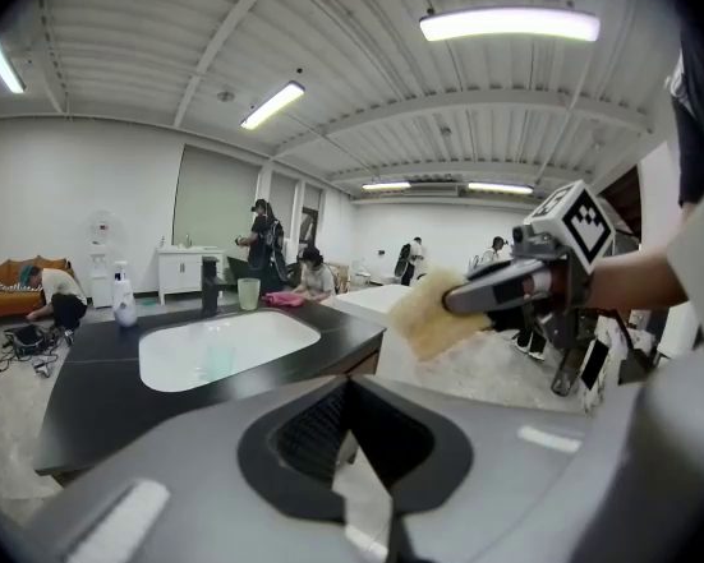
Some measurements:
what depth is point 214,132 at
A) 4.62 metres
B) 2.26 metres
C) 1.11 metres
B)
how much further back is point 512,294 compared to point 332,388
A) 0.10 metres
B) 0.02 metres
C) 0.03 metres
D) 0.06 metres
D)
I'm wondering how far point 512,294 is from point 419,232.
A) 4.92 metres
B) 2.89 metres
A)
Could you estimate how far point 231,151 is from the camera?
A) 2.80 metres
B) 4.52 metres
A)
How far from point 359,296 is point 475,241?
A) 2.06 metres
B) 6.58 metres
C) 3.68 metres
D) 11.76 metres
C)
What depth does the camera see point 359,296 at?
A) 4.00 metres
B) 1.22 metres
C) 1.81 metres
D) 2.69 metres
C)
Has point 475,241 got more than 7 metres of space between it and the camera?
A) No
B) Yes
A)
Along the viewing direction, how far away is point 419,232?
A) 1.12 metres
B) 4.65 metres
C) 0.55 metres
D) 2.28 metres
B)
